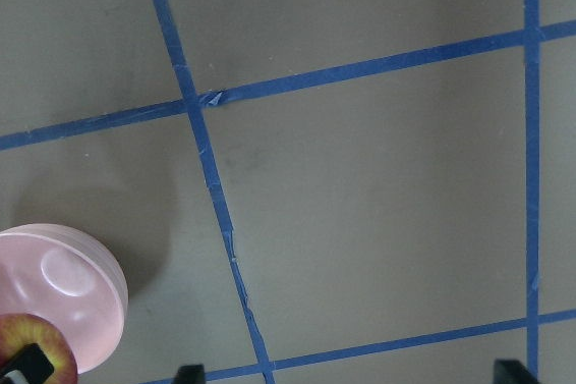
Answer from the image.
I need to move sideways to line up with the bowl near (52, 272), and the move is 0.217 m left.
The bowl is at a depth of 0.370 m.
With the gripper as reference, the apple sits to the left.
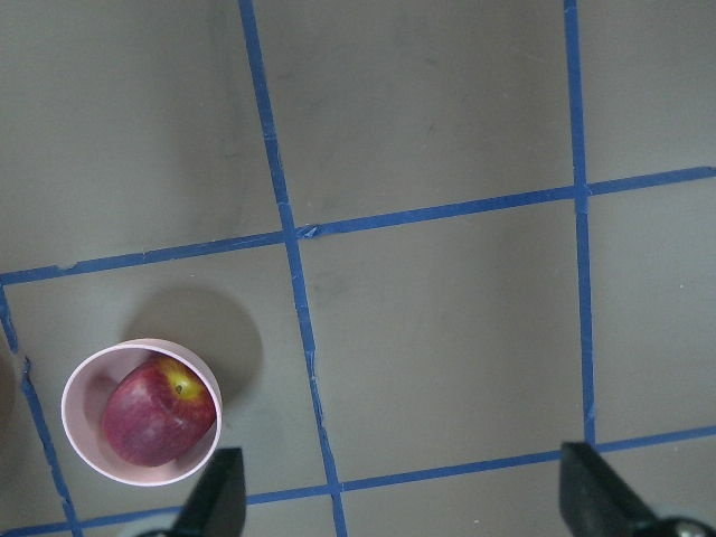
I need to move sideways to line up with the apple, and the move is 0.157 m left.
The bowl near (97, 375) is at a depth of 0.405 m.
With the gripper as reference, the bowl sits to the left.
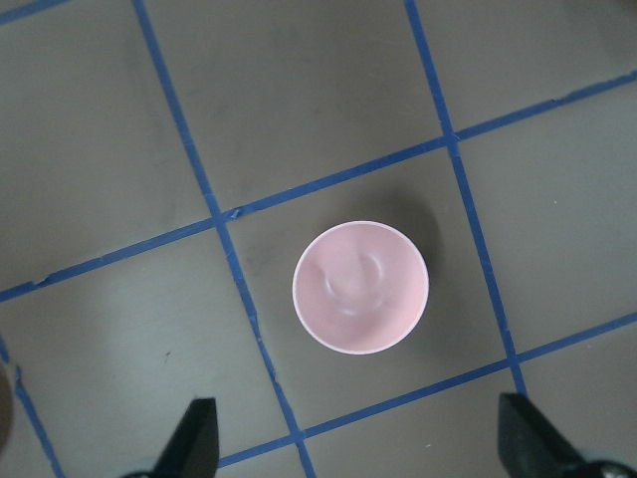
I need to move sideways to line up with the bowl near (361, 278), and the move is 0.025 m right.
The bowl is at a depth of 0.444 m.
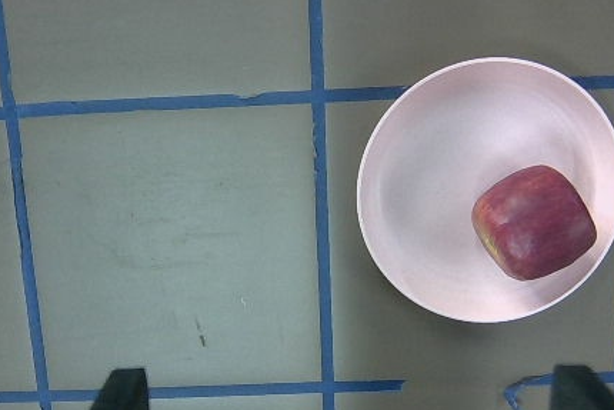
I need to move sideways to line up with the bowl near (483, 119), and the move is 0.116 m right.
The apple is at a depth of 0.436 m.
